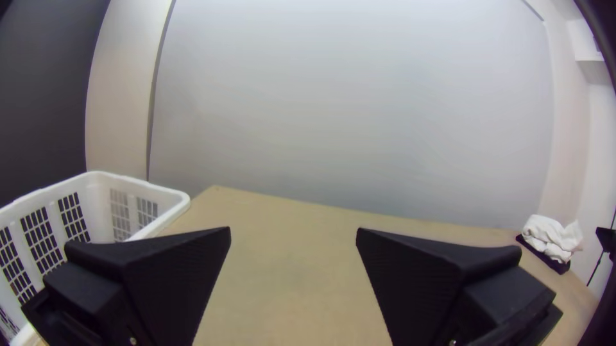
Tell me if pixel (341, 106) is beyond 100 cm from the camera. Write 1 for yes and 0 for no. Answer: 0
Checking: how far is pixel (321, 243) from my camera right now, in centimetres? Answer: 38.8 cm
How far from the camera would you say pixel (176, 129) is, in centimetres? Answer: 70.6 cm
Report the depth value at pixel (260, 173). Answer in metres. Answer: 0.699 m
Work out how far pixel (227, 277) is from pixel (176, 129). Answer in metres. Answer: 0.632 m
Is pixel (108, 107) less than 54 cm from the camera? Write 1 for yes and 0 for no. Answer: 0
